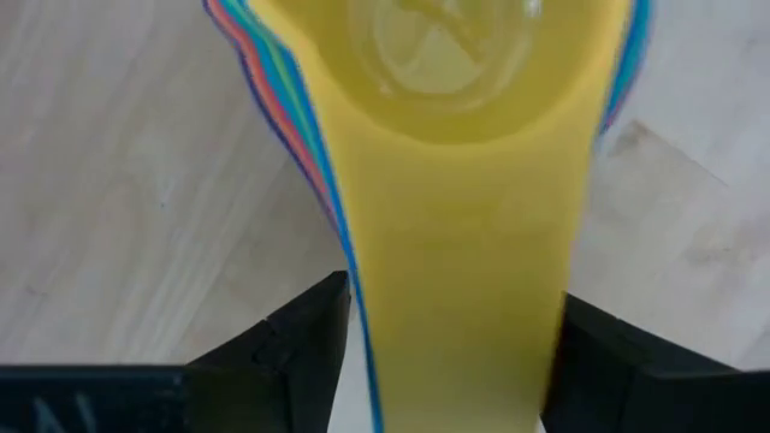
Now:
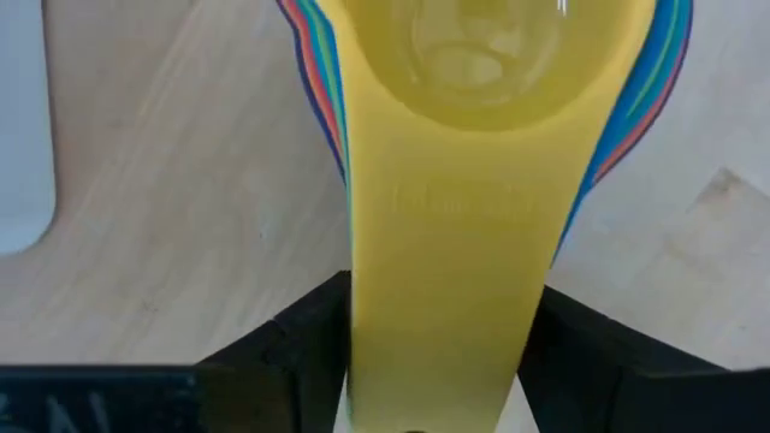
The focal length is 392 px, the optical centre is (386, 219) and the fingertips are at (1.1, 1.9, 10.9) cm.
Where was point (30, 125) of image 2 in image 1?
out of view
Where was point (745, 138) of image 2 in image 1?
[652, 90]
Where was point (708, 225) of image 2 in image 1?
[621, 179]
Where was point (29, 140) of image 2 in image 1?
out of view
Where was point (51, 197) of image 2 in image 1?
out of view
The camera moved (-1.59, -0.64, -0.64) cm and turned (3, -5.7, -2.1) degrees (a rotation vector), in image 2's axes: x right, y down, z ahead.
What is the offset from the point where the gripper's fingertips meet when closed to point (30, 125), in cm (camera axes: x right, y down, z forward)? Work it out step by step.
In image 1: out of view, so can't triangulate
Depth by eye ≈ 13.7 cm
Right of the camera ≈ -12.6 cm
Down from the camera ≈ -3.3 cm
From the fingertips = (right, down, depth) - fingertips = (-12.6, -3.3, 13.7) - (1.1, 1.9, 10.9) = (-13.7, -5.2, 2.8) cm
Between the fingers? no
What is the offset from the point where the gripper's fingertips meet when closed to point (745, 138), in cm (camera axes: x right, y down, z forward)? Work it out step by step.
In image 1: (652, 90)
Lens distortion: small
Without the rotation = (652, 90) rotated by (-3, 5.7, 2.1) degrees = (713, 114)
Parallax in x = 713 - 745 = -32 px
Pixels from centre = 713 - 386 = 327 px
Depth = (focal length · move right - pixels from centre · move ahead) / parallax = (392 · (-1.59) - 327 · (-0.64)) / (-32) = (-623.28 - (-209.28)) / (-32) = -414 / (-32) = 12.9 cm
Right of the camera ≈ 12.0 cm
Down from the camera ≈ -2.7 cm
From the fingertips = (right, down, depth) - fingertips = (12.0, -2.7, 12.9) - (1.1, 1.9, 10.9) = (10.9, -4.6, 2.0) cm
Between the fingers? no
